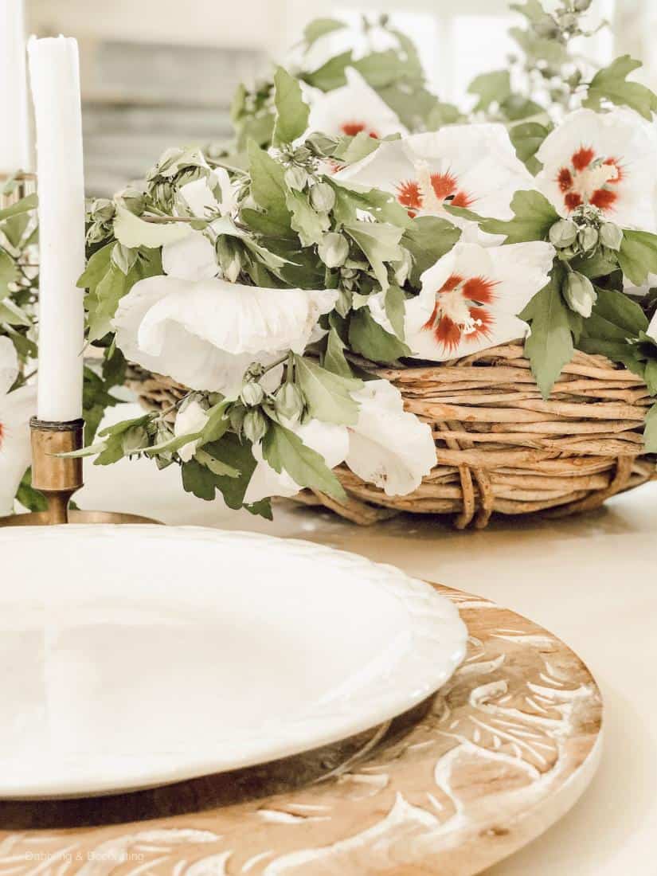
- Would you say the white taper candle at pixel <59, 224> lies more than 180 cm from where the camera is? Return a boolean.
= False
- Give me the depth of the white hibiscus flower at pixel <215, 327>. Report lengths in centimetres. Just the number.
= 66.0
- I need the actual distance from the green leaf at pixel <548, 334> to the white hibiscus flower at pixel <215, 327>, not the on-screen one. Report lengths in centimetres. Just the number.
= 16.7
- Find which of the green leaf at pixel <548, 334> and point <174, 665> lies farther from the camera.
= green leaf at pixel <548, 334>
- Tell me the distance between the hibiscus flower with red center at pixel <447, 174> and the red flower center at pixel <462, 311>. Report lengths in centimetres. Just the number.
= 7.7
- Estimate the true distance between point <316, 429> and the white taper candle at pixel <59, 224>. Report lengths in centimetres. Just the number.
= 17.3
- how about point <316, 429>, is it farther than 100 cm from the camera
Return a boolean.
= False
